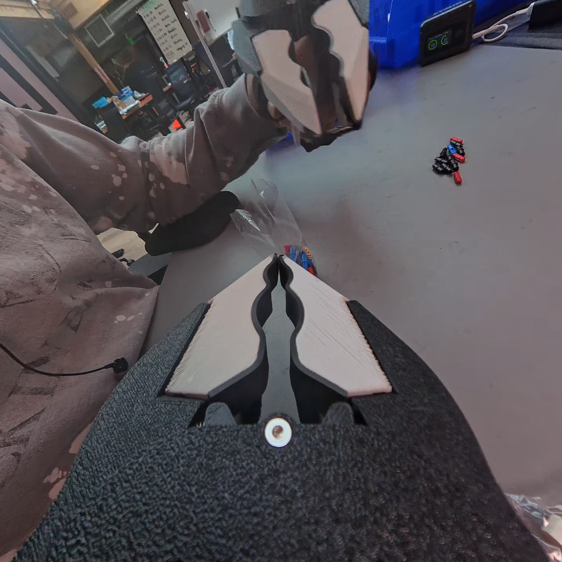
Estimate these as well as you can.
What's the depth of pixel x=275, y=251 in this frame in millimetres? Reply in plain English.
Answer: The depth of pixel x=275, y=251 is 264 millimetres.
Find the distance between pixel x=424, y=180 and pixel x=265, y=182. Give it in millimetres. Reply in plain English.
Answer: distance from pixel x=424, y=180 to pixel x=265, y=182 is roughly 242 millimetres
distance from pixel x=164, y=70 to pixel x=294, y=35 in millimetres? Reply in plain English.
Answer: The vector from pixel x=164, y=70 to pixel x=294, y=35 has a length of 6502 millimetres.
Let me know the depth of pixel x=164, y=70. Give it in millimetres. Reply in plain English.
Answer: The estimated depth of pixel x=164, y=70 from the camera is 4716 millimetres.
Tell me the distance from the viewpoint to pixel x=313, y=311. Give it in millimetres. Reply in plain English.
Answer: The estimated depth of pixel x=313, y=311 from the camera is 92 millimetres.
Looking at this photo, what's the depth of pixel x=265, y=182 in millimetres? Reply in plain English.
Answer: The camera's distance to pixel x=265, y=182 comes out to 401 millimetres.
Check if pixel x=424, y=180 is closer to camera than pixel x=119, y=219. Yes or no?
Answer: Yes.
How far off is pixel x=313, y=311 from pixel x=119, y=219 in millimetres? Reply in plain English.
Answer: The Euclidean distance from pixel x=119, y=219 to pixel x=313, y=311 measures 384 millimetres.
